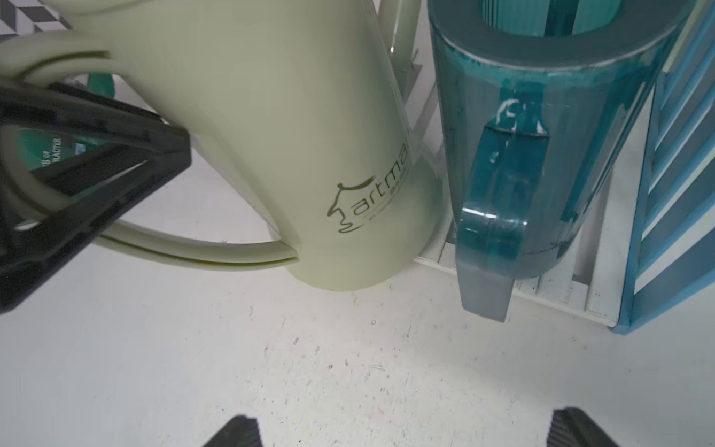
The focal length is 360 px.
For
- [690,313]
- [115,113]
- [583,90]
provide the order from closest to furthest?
[583,90], [115,113], [690,313]

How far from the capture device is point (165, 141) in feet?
0.478

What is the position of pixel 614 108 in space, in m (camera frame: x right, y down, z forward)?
(0.088, -0.037, 0.119)

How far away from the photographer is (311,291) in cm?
30.5

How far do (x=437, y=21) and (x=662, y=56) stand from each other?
0.072m

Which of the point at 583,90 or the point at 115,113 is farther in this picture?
the point at 115,113

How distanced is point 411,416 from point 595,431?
19.5 cm

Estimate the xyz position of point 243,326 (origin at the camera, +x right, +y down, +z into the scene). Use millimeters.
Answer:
(-95, 82, 308)

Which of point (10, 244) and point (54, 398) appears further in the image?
point (54, 398)

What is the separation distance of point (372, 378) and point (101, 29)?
241 mm

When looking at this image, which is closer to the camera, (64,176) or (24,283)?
(24,283)

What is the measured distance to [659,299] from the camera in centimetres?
18.9

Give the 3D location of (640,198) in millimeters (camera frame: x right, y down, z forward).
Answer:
(210, -17, 258)

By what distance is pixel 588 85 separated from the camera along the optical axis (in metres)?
0.107

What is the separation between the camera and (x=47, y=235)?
12.0 centimetres

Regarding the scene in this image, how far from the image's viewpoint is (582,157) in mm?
135

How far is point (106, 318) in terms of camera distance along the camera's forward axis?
0.347m

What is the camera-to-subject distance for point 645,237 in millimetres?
241

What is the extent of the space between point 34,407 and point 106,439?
8.8 cm

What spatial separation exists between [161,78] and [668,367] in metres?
0.313

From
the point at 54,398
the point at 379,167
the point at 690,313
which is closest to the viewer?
the point at 379,167

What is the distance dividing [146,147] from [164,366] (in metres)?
0.235

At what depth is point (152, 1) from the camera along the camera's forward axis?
4.14 inches
